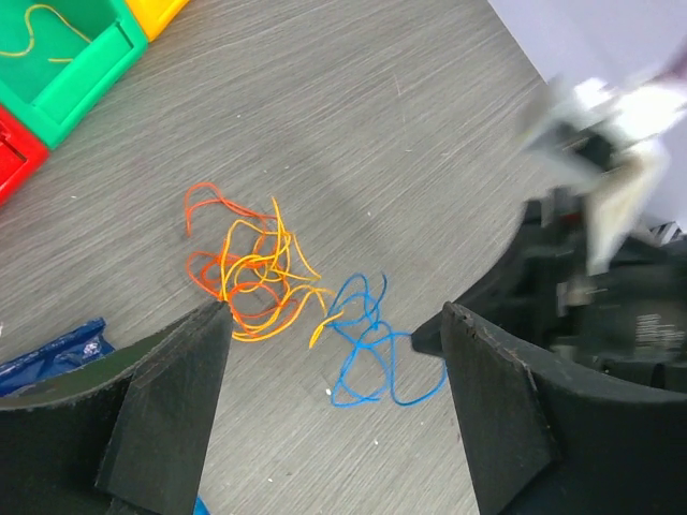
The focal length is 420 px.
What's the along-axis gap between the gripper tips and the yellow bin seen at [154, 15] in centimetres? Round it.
Approximately 28 cm.
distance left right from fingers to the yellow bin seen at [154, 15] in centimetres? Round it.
Roughly 15 cm left.
